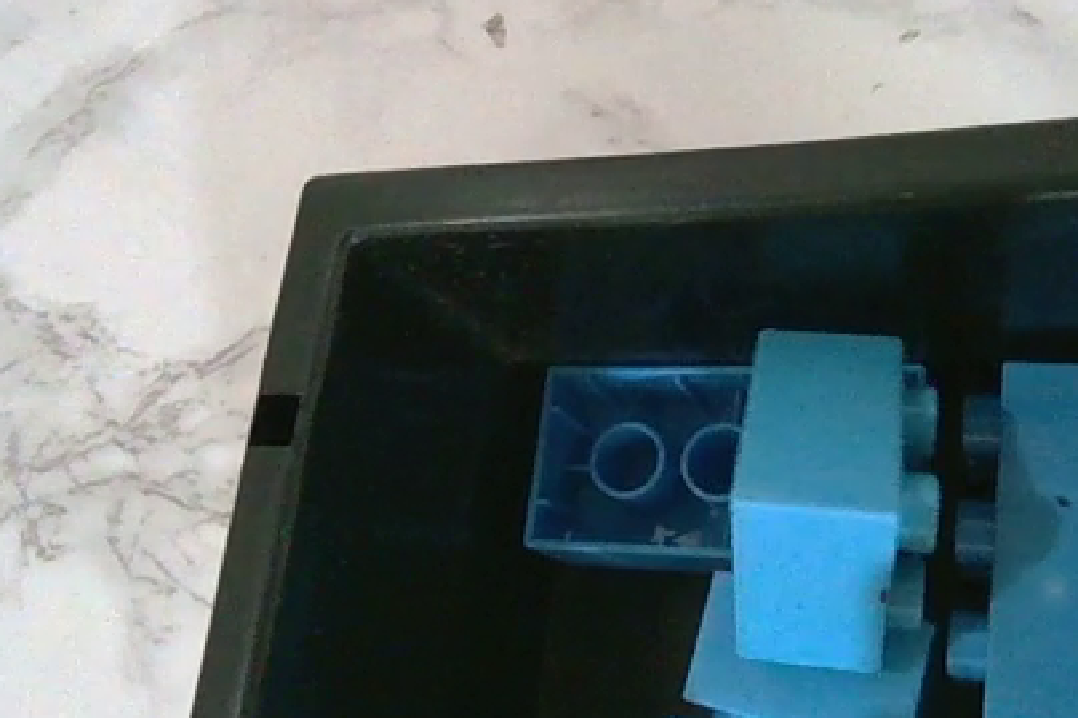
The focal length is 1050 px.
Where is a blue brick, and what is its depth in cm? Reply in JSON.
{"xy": [636, 439], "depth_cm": 17.7}
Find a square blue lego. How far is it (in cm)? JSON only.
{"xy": [825, 505], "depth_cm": 12.1}
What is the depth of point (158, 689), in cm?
22.2
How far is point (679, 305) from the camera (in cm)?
14.9
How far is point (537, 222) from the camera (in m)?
0.13
